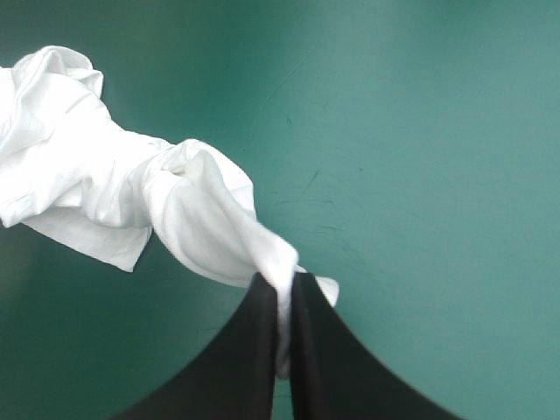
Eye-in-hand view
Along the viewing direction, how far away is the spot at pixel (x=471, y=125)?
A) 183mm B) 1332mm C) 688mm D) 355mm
D)

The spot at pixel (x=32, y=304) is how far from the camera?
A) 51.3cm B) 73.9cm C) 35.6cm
C)

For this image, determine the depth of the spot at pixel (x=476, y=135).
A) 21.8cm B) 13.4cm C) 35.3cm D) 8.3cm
C)

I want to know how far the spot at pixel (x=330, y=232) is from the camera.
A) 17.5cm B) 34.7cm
B)

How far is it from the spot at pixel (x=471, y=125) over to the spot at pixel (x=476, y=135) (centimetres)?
0.9cm.

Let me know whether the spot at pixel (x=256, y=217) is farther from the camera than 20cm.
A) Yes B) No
A)

